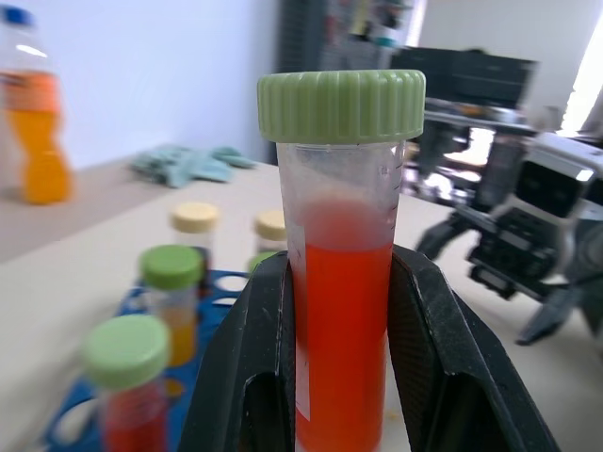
camera range to the surface at x=241, y=298 = 7.5 centimeters.
camera range to the surface at x=26, y=160 = 49.7 centimeters.
camera range to the surface at x=373, y=326 = 8.4 centimeters.
camera range to the surface at x=122, y=385 = 14.5 centimeters.
camera range to the surface at x=363, y=98 = 6.5 centimeters.
